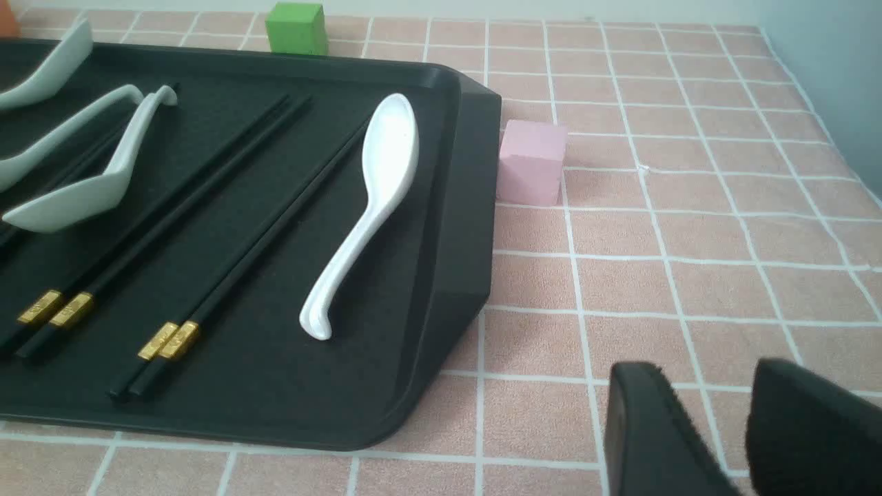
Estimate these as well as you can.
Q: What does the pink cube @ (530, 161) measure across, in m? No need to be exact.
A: 0.04 m
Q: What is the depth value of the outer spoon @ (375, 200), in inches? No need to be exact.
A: 14 in
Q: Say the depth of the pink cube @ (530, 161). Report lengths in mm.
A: 351 mm
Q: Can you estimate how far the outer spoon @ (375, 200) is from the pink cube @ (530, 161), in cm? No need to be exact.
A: 9 cm
